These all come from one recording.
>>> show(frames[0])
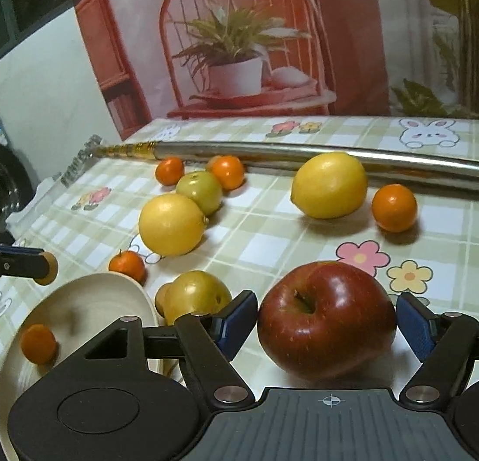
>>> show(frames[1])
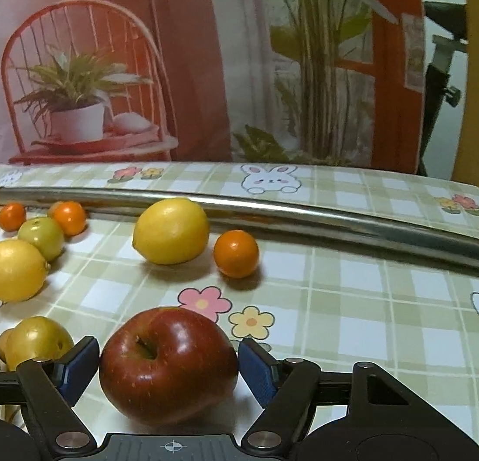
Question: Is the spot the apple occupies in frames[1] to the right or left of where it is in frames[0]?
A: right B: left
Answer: B

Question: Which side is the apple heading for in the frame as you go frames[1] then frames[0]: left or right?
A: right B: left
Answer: A

